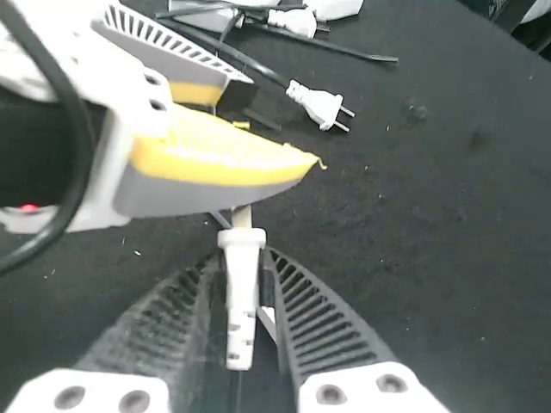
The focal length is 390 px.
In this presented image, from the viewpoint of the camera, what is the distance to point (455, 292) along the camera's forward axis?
0.226 m

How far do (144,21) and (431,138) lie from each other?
0.224m

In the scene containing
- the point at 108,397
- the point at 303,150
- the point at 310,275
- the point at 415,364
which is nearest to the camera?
the point at 108,397

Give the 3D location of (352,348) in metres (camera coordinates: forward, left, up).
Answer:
(0.084, -0.018, -0.032)

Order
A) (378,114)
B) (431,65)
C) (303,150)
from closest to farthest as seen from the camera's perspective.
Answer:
(303,150) → (378,114) → (431,65)

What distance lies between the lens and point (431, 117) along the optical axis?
298 mm

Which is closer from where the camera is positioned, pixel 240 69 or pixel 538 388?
pixel 538 388

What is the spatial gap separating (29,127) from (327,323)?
73 millimetres

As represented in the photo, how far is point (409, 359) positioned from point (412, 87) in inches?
8.19

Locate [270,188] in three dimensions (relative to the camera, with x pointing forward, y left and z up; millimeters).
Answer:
(112, 0, 4)

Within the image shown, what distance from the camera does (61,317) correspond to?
18.8cm

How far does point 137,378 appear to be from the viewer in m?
0.073

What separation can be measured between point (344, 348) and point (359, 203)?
17.0 centimetres

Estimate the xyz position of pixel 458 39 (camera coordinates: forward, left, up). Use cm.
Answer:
(35.6, -17.0, 14.6)

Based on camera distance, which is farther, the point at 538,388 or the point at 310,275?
the point at 538,388

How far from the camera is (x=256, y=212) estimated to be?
23.2 cm

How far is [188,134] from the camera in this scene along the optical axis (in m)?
0.089

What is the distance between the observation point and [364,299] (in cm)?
21.5

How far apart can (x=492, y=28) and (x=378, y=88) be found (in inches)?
6.45

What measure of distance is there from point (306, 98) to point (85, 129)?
0.696 feet

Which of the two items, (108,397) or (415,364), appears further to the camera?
(415,364)

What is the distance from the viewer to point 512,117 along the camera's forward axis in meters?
0.312

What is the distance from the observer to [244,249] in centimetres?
12.0
